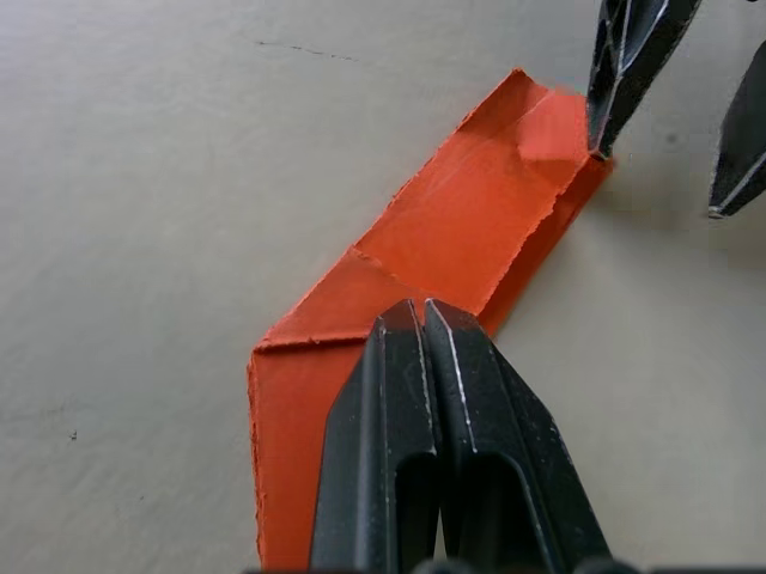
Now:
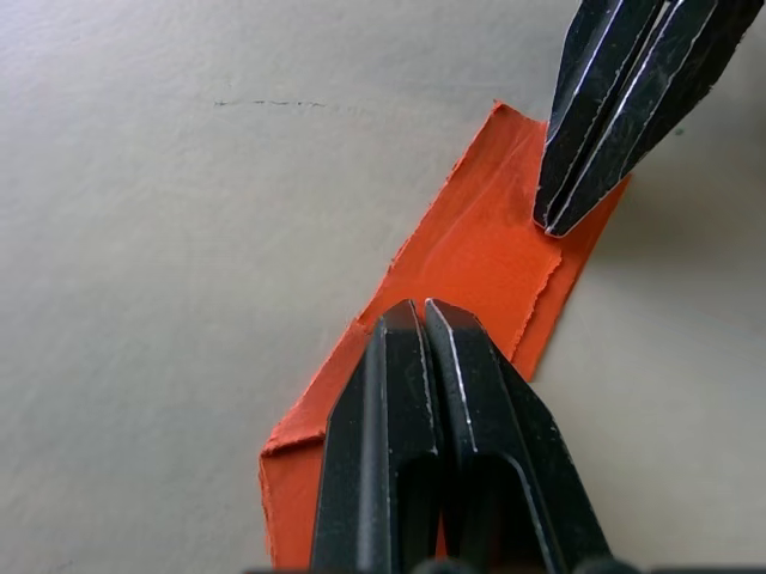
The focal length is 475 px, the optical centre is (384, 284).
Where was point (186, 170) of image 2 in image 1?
[220, 94]
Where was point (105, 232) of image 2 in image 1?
[137, 134]
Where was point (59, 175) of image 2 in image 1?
[101, 78]
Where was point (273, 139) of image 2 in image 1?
[304, 81]
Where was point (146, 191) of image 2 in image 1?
[180, 106]
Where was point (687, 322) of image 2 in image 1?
[654, 299]
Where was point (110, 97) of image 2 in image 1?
[159, 20]
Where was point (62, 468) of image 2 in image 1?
[67, 327]
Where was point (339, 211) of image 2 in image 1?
[354, 152]
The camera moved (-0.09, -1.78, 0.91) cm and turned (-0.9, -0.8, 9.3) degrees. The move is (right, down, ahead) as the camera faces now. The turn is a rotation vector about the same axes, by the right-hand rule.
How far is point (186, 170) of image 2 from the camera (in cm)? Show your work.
In image 1: (220, 94)
Lens distortion: small
With the camera's turn undone = (220, 94) rotated by (0.9, 0.8, -9.3) degrees = (197, 115)
Disparity in y = 115 - 170 = -55 px
Pixels from centre = 115 - 284 = -169 px
Depth = (focal length * move down - pixels from centre * move ahead) / disparity = (475 * (-1.78) - (-169) * 0.91) / (-55) = (-845.5 - (-153.79)) / (-55) = -691.71 / (-55) = 12.6 cm
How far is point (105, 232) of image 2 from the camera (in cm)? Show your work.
In image 1: (137, 134)
Lens distortion: small
With the camera's turn undone = (137, 134) rotated by (0.9, 0.8, -9.3) degrees = (123, 168)
Disparity in y = 168 - 232 = -64 px
Pixels from centre = 168 - 284 = -116 px
Depth = (focal length * move down - pixels from centre * move ahead) / disparity = (475 * (-1.78) - (-116) * 0.91) / (-64) = (-845.5 - (-105.56)) / (-64) = -739.94 / (-64) = 11.6 cm
